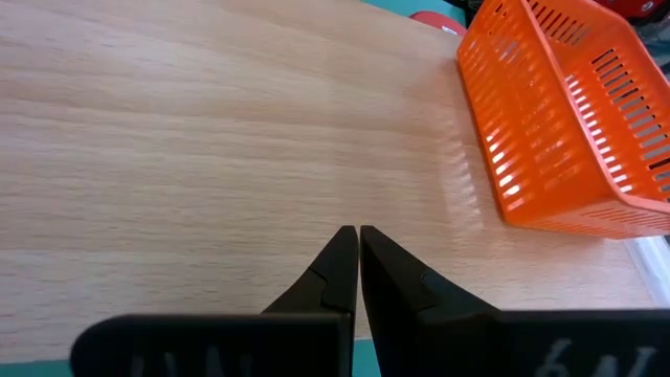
<question>What is the distance between the camera and the spot at [649, 217], in m?</question>
<answer>0.141 meters</answer>
<question>What is the distance between the camera and the spot at [563, 95], in m?</question>
<answer>0.141 meters</answer>
<question>What is the distance between the camera and the light-wood shelf at [209, 125], in m?</question>
<answer>0.129 meters</answer>
<question>What is the distance between the camera and the spot at [625, 97], in m?</question>
<answer>0.211 meters</answer>
<question>What is the distance between the camera and the spot at [604, 197], in m?</question>
<answer>0.124 meters</answer>
<question>What is the distance between the camera and the spot at [631, 130], in m?</question>
<answer>0.205 meters</answer>
<question>How far is the spot at [507, 301] from me, looking through this camera, in m?</question>
<answer>0.148 meters</answer>
<question>I'd like the distance from the camera to the spot at [647, 63]. I need it in m.</question>
<answer>0.206 meters</answer>
